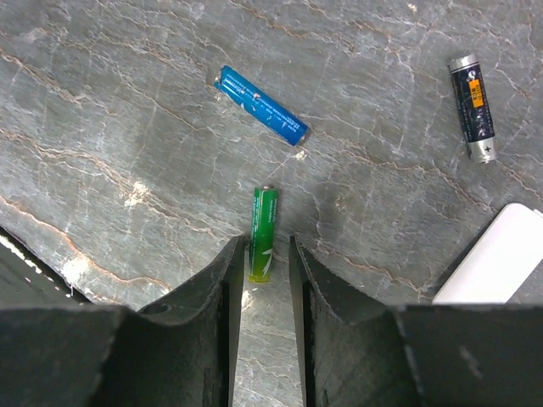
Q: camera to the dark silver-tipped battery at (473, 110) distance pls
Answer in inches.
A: about 5.1 in
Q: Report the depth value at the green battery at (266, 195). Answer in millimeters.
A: about 141 mm
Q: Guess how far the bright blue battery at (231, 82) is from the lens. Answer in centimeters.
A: about 13.2 cm
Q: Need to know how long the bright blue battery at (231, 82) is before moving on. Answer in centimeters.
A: about 4.2 cm
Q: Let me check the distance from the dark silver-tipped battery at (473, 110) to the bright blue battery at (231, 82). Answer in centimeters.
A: about 9.6 cm
